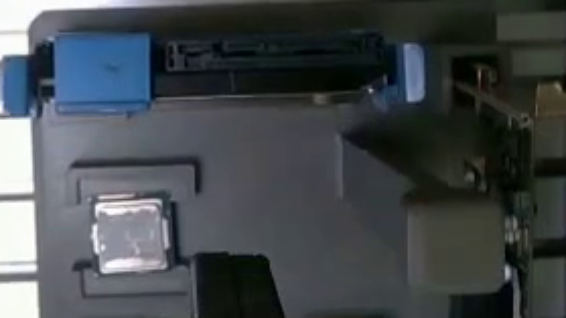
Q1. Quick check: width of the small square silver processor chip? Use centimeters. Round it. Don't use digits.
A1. three centimetres

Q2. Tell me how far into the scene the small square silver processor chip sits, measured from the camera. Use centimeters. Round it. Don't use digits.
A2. thirty-six centimetres

